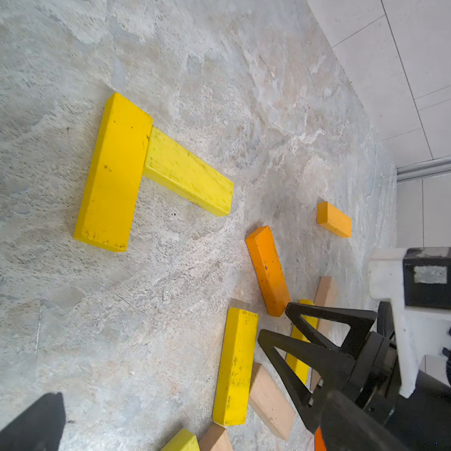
Measured sideways from the fingers, the position of the yellow block at column 104, row 220 is 5.0 cm to the left.
For the fingers to point right at the yellow block at column 104, row 220, the wrist-cam view says move up.
The sideways and vertical offset from the gripper's axis to the yellow bar at column 231, row 401 is 3.2 cm to the right and 11.6 cm down.
The straight-line distance between the gripper tips and the orange block at column 261, row 246 is 18.5 cm.
Moving straight along its axis, the tool tip reaches the level of the yellow bar at column 231, row 401 after 8.2 cm.
